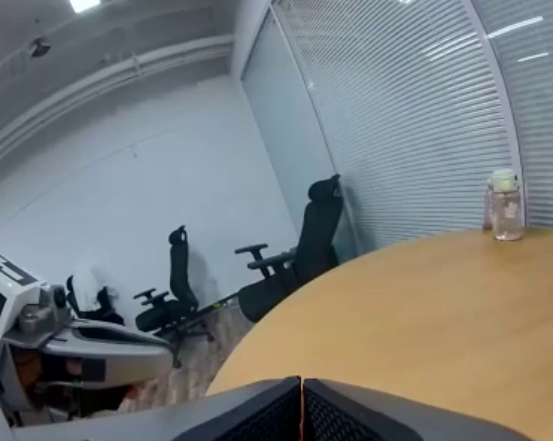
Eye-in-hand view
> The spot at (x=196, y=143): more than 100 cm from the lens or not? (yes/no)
Yes.
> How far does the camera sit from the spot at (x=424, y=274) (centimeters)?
Roughly 44.2 cm.
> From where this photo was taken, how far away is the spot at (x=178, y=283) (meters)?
Roughly 2.023 m.
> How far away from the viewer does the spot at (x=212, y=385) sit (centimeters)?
Roughly 34.9 cm.
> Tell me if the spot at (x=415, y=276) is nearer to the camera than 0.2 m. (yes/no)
No.
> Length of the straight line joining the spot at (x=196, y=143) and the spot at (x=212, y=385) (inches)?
Roughly 100.3 in.
